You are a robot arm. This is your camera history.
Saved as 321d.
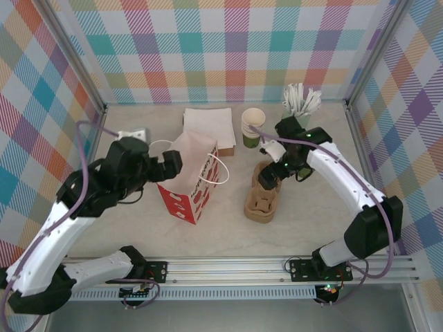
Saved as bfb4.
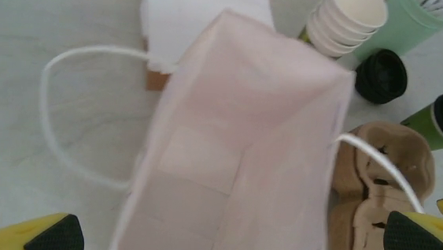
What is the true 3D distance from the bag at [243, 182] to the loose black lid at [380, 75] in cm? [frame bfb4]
Approx. 34.3 cm
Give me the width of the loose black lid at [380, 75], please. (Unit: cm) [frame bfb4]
Approx. 9.6 cm
